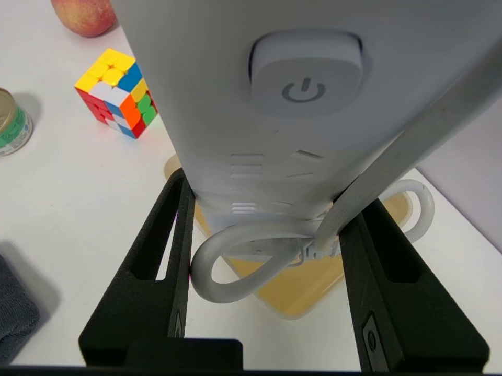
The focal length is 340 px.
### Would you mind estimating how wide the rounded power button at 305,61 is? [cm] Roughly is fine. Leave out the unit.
2

